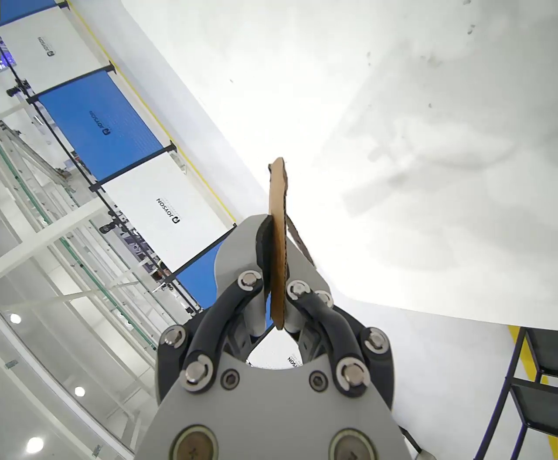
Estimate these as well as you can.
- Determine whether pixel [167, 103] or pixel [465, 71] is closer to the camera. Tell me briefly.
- pixel [465, 71]
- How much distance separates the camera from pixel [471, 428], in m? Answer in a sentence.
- It's roughly 1.59 metres from the lens.
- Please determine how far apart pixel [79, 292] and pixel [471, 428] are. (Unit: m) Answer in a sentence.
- That's roughly 6.91 metres.
